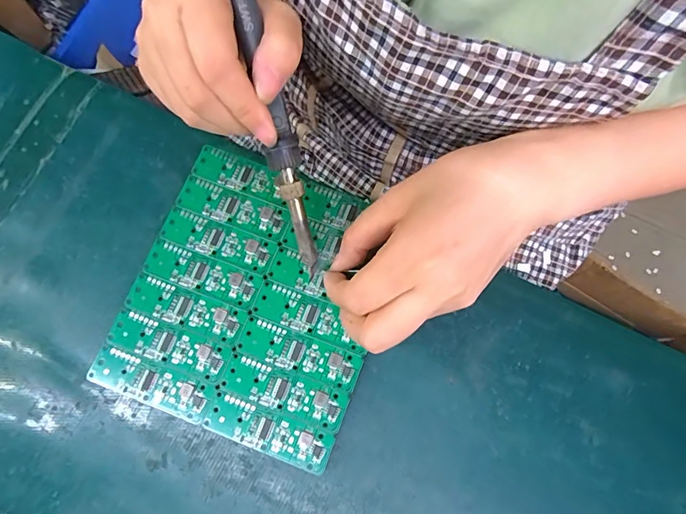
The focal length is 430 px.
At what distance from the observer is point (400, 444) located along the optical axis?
0.776 feet

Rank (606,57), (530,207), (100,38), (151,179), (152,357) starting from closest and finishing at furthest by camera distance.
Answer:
(606,57)
(530,207)
(152,357)
(151,179)
(100,38)

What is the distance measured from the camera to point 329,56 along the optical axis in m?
0.233

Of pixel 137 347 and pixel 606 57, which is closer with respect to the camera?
pixel 606 57

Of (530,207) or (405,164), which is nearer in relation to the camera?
(530,207)

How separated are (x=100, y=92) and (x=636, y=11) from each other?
11.68 inches

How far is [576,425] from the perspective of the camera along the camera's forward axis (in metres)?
0.243

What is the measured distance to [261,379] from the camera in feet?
0.769

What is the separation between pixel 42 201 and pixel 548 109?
0.292 m

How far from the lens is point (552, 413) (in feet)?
0.803

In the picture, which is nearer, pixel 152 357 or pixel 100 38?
pixel 152 357

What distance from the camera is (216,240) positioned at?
9.95 inches

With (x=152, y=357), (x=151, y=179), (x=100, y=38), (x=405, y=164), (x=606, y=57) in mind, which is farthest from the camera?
(x=100, y=38)

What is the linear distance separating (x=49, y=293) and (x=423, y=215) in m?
0.223

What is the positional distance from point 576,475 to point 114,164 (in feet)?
1.076

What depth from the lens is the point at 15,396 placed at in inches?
9.35

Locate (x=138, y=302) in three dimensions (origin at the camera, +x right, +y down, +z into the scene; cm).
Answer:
(-11.6, 2.6, 24.3)

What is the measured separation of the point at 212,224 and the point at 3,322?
0.133m

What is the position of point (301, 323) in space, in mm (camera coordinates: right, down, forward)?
(-24, 37, 242)

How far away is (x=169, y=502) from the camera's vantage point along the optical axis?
22.8cm

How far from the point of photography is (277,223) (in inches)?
10.09

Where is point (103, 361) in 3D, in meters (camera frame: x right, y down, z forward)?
(-0.131, 0.057, 0.234)

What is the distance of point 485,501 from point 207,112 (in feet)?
0.810
